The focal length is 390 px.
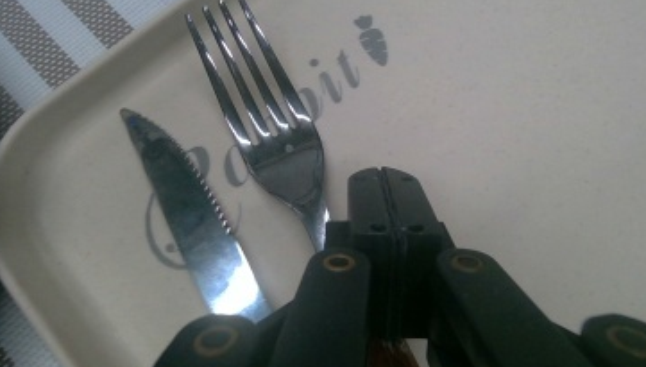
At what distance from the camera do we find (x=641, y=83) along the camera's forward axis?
123 mm

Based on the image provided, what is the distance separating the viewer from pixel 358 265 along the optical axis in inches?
2.70

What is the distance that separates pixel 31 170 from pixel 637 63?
19.6 cm

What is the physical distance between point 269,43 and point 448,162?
7.0cm

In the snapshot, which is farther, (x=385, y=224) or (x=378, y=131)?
(x=378, y=131)

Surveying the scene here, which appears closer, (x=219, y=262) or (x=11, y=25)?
(x=219, y=262)

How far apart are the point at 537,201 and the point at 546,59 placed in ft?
0.16

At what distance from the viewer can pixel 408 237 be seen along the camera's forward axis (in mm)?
74

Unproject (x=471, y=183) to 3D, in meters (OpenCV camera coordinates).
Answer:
(0.046, 0.000, 0.117)

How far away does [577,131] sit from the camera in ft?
0.39

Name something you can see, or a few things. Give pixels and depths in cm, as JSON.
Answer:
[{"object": "knife", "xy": [194, 224], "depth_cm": 11.6}, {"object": "fork", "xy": [287, 163], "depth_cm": 12.1}, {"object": "tray", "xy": [532, 99], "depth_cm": 12.3}]

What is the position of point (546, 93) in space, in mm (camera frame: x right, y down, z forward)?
(73, -29, 124)

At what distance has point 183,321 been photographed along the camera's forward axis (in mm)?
111

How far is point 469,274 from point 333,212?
0.06 m

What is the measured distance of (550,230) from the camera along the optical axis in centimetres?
11.3

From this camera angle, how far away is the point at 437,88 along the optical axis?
0.412ft

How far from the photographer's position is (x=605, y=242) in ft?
0.36
